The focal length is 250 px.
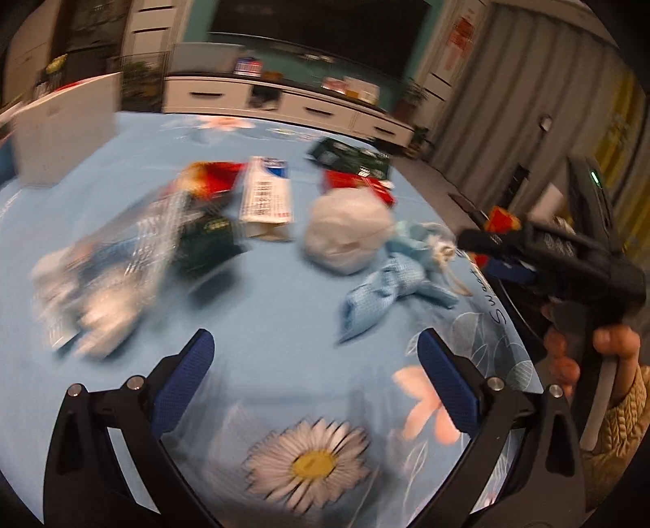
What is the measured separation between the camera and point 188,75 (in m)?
1.158

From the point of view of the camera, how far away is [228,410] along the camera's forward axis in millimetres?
116

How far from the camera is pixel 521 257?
0.391 ft

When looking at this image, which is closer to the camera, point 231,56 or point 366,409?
point 366,409

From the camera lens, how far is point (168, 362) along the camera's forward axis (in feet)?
0.248

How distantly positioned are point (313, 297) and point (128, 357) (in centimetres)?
14.0

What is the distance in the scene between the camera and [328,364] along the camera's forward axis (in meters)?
0.155

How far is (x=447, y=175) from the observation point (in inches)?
89.84

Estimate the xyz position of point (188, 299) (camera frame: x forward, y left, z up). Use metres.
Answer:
(0.156, 0.087, -0.026)

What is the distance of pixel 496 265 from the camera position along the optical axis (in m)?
0.202

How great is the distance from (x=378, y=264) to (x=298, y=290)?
0.305ft

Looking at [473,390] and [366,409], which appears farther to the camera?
[366,409]

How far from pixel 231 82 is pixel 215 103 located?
18.5cm

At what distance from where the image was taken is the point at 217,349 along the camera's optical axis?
0.459 feet

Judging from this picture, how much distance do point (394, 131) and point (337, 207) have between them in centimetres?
214.5

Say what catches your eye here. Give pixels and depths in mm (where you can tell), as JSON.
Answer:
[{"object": "crumpled clear wrapper", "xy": [98, 293]}, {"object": "wad", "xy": [345, 232], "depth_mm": 186}]

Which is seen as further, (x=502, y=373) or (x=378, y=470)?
(x=502, y=373)

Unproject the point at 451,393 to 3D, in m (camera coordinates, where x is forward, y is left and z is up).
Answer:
(0.072, -0.050, -0.049)
